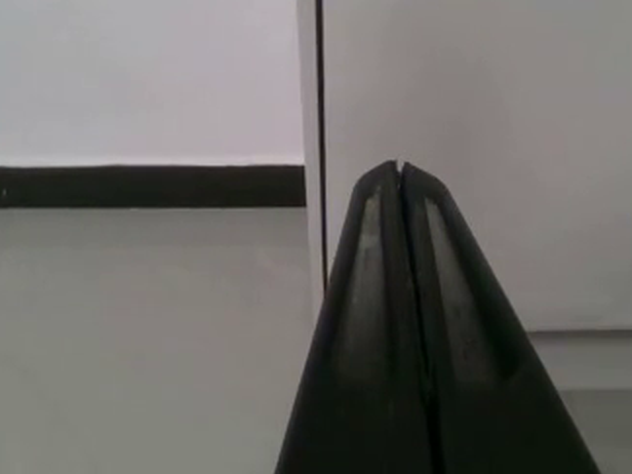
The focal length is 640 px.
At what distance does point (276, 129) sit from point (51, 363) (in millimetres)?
377

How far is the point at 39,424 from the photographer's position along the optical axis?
71.2 cm

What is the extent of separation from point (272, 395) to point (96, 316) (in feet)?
0.77

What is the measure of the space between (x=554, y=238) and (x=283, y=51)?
361 millimetres

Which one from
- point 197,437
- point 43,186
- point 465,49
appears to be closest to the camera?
point 465,49

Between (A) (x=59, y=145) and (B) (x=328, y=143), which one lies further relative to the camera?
(A) (x=59, y=145)

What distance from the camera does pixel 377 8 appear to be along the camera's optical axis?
33.5 centimetres

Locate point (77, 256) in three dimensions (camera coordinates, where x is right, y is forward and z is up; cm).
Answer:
(-30.3, 82.4, -2.4)

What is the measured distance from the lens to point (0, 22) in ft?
2.21

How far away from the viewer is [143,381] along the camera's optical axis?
0.73 metres

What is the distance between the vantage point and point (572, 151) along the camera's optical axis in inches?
16.47

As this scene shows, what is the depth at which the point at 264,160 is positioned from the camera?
32.05 inches

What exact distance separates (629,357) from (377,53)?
0.54 meters

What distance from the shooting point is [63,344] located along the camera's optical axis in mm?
763

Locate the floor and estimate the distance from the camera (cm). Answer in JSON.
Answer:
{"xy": [16, 361], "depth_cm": 75.1}

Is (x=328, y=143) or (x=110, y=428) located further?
(x=110, y=428)

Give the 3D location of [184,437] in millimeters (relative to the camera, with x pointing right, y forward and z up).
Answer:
(-142, 701, -216)

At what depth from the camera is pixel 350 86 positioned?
14.78 inches
